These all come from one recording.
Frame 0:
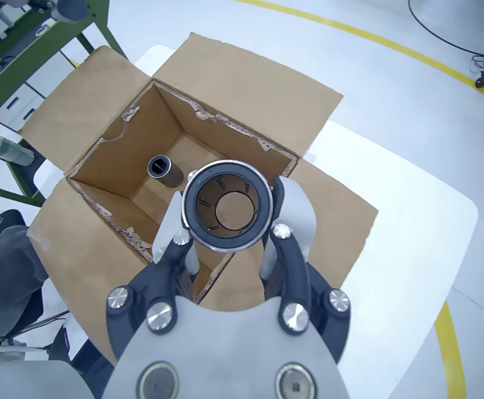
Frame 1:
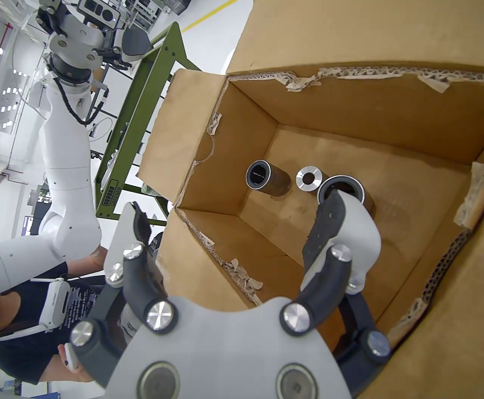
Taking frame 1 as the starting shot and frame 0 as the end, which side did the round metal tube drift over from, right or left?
Right.
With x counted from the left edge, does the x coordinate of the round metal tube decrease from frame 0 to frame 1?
No.
